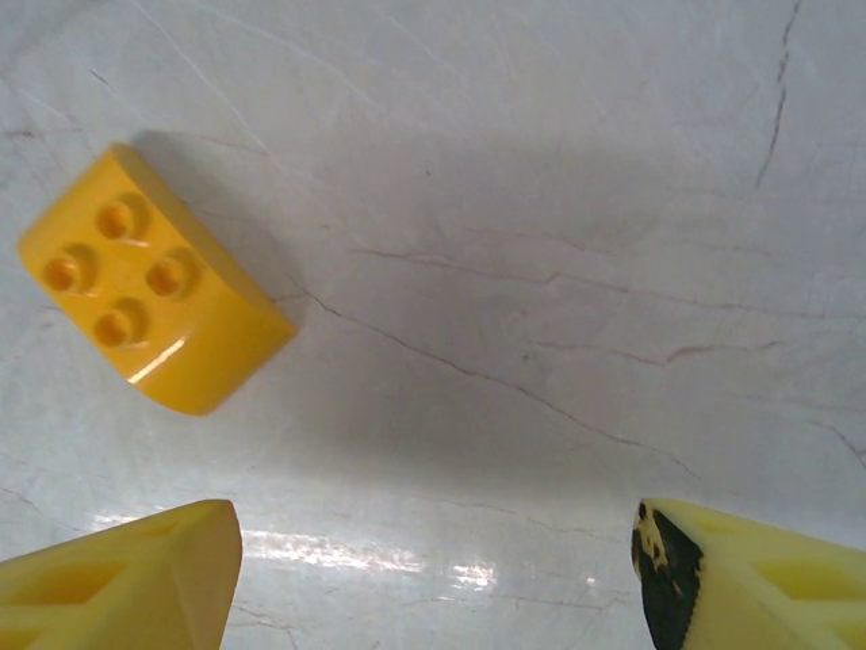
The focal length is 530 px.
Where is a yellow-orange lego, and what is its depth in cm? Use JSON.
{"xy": [118, 251], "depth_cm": 11.4}
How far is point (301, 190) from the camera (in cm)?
13.2
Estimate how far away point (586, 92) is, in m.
0.13
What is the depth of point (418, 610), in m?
0.14
